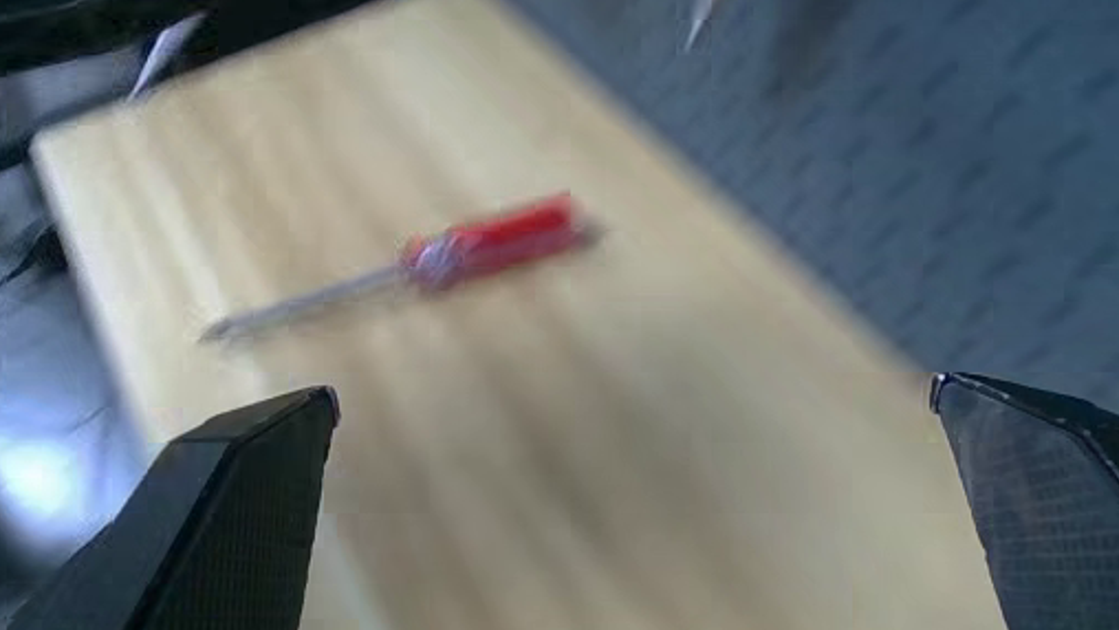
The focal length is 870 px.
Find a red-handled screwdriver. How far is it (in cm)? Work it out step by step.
Position in the image: (485, 247)
Opposite edges: (206, 331), (581, 217)
Size in the image = √((581 - 206)² + (331 - 217)²) = 392 px
Real size ≈ 18.6 cm
Depth = focal length × real size / size in the image = 870 × 18.6 / 392 = 41.3 cm
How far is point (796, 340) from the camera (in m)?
0.380
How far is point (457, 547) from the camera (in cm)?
33.0
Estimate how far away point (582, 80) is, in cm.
51.5
